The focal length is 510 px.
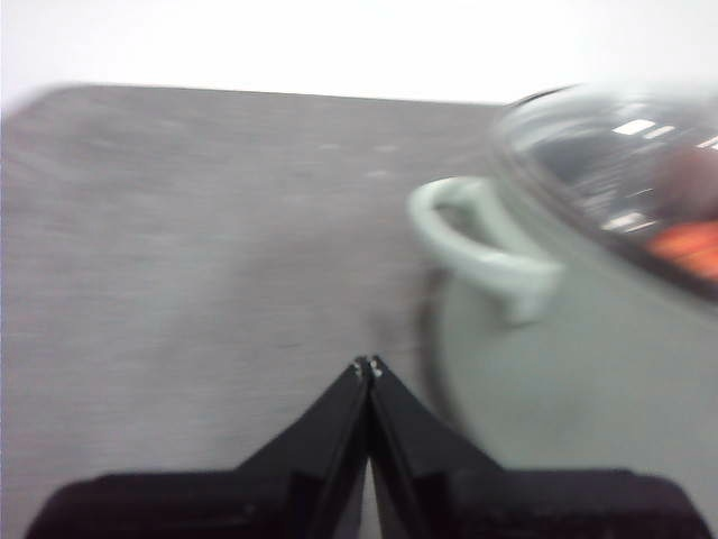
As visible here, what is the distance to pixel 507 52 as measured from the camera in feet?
2.44

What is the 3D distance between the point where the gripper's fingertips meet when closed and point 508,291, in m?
0.07

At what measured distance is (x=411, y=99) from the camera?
2.474ft

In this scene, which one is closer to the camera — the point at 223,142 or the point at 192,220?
the point at 192,220

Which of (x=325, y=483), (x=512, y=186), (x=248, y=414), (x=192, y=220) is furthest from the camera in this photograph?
(x=192, y=220)

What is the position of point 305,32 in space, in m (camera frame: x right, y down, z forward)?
(-0.084, -0.323, 0.693)

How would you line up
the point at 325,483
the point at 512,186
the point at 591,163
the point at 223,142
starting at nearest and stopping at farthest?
the point at 325,483, the point at 512,186, the point at 591,163, the point at 223,142

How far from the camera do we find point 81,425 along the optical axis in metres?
0.25

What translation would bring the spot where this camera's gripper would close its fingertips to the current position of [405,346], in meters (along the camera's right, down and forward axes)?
(0.024, 0.020, 0.181)

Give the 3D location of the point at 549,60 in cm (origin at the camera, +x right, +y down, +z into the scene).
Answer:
(26.9, -31.1, 75.8)

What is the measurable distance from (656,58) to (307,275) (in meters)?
0.71

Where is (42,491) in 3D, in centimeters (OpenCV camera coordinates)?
(-14.1, 9.6, 22.0)

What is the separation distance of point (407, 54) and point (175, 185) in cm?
41.9

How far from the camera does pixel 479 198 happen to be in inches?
8.62

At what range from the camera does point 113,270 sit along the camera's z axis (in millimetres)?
353

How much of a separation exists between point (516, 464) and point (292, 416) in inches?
4.48

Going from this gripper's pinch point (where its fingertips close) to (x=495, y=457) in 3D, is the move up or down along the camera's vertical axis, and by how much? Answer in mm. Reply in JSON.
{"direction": "down", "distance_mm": 54}

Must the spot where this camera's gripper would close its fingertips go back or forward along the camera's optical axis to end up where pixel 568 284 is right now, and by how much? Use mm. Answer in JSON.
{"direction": "forward", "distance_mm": 41}

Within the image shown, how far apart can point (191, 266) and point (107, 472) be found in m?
0.16

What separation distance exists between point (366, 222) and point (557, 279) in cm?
27.3

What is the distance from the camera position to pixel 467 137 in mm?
637

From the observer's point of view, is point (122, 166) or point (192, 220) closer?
point (192, 220)

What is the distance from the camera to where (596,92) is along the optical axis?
0.29 m

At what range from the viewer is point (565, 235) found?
0.17 m

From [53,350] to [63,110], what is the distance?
0.43 m

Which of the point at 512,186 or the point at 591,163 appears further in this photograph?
the point at 591,163

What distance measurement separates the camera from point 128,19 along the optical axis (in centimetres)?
65.7
